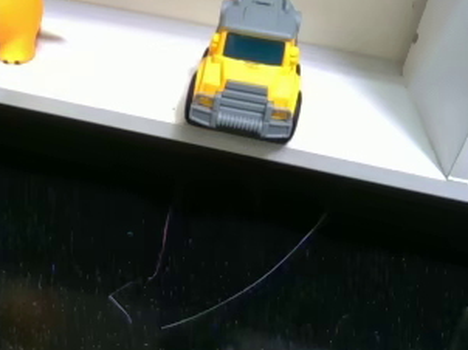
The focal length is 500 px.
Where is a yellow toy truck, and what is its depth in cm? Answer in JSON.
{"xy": [244, 95], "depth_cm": 26.2}
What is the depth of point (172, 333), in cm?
28.8
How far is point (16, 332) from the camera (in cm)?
27.7
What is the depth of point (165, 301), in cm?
30.8
